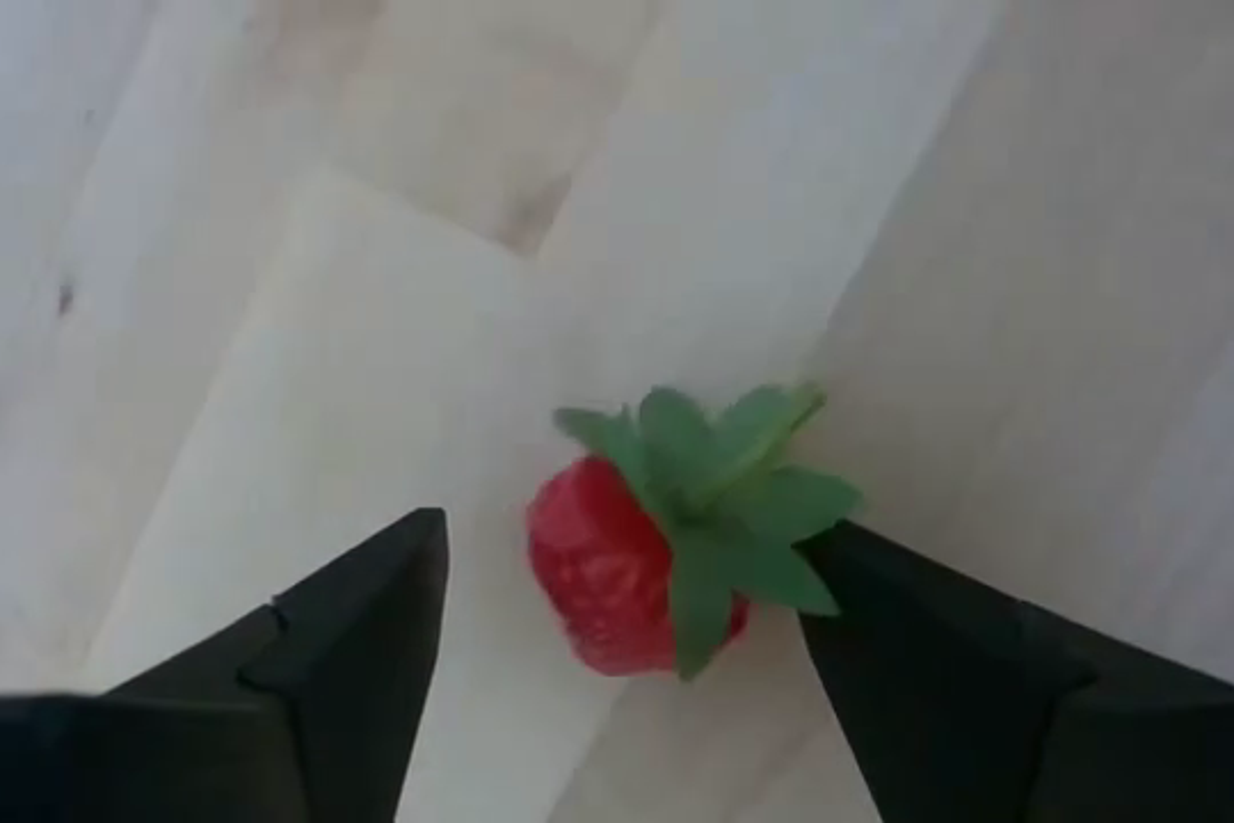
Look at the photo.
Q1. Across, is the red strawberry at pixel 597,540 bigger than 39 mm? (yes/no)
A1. no

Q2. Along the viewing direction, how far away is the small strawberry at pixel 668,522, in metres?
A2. 0.091 m

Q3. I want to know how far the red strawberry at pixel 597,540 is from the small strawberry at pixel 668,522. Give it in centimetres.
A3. 0.9 cm

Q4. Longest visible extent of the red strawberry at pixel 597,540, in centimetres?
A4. 2.8 cm

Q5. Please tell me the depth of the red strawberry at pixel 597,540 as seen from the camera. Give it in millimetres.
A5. 90 mm

